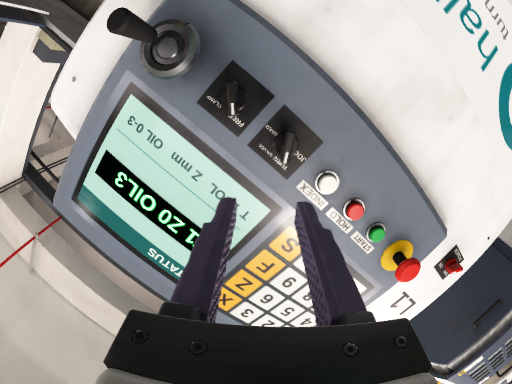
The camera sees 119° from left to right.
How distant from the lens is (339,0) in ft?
0.718

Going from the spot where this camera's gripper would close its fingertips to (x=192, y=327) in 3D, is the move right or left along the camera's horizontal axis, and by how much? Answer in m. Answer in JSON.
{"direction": "left", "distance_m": 0.023}

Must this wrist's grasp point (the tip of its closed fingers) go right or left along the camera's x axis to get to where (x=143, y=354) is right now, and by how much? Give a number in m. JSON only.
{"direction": "left", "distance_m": 0.033}

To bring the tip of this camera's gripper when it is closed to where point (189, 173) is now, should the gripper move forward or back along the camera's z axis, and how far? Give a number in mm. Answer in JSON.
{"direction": "forward", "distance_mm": 111}

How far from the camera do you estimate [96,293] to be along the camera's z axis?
2.589 metres

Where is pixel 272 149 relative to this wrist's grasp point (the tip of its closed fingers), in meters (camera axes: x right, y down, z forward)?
(0.011, -0.059, 0.099)

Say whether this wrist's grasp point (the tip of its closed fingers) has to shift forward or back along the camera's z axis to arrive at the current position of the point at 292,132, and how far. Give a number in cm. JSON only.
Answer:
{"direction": "forward", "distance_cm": 6.5}

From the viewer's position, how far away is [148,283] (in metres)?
0.346

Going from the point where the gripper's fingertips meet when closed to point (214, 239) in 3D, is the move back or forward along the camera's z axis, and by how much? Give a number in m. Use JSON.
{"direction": "back", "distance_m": 0.055}

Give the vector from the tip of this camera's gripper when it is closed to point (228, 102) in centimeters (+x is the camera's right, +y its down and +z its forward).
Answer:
(-3.3, -9.8, 5.7)

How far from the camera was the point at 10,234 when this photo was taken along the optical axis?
2353 mm

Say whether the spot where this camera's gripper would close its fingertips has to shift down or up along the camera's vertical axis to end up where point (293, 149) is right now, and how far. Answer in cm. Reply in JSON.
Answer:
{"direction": "up", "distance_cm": 5.8}

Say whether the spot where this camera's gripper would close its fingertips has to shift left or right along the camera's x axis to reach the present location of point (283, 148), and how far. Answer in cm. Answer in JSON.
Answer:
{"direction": "right", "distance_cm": 2.0}

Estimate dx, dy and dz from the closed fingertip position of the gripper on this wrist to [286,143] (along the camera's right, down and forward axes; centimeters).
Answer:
(2.3, -6.0, 6.9)

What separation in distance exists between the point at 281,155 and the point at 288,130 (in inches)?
1.03

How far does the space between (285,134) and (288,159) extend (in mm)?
26

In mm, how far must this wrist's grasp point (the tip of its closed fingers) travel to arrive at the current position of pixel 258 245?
154

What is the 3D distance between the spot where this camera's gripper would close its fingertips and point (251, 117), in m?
0.127

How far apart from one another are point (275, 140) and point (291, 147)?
25mm

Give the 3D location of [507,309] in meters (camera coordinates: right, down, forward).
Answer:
(0.995, 0.465, 0.528)
